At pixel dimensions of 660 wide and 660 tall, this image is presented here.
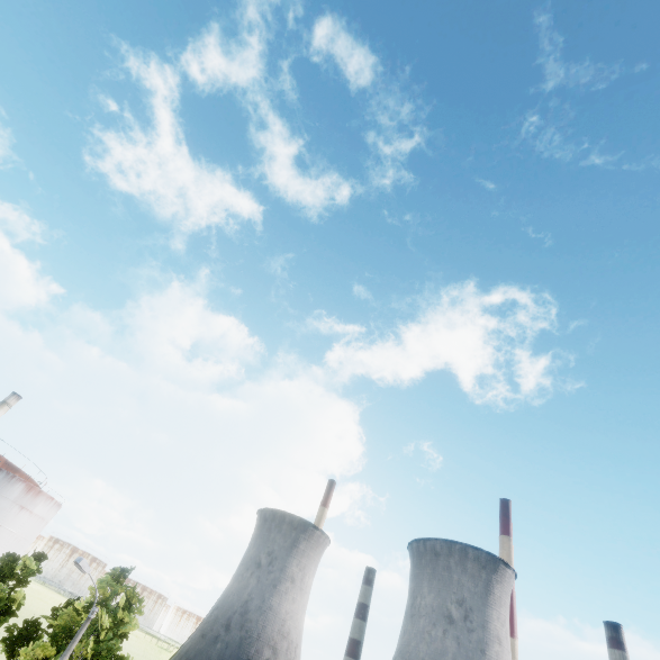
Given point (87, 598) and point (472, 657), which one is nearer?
point (87, 598)

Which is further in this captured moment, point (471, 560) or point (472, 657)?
point (471, 560)

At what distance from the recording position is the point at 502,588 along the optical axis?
76.7 m

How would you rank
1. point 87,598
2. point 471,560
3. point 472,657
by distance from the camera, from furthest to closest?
point 471,560 → point 472,657 → point 87,598

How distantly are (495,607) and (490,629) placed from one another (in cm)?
428

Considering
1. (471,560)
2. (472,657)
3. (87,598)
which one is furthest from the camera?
(471,560)

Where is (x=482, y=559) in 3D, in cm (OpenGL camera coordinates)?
(3348, -5104, -7804)

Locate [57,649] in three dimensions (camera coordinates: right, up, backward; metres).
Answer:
(-14.34, -16.95, -17.95)

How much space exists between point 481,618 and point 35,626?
80.0 meters

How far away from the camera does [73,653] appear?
18794 mm

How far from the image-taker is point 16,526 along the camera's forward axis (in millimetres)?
48471

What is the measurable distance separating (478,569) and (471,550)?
3.65 metres

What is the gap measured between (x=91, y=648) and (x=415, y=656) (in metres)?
74.8

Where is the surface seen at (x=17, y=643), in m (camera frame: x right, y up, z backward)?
(-19.27, -19.48, -20.95)

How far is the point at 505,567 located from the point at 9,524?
92740mm

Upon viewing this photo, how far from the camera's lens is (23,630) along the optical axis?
20.9 meters

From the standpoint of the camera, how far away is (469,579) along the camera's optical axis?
75.7m

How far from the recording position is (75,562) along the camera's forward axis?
16.2 metres

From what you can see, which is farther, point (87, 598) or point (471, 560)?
point (471, 560)

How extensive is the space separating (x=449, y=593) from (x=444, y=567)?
4809 millimetres

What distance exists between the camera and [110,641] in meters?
18.8

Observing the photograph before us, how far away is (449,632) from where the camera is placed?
69.3 metres

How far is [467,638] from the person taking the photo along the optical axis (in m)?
68.3
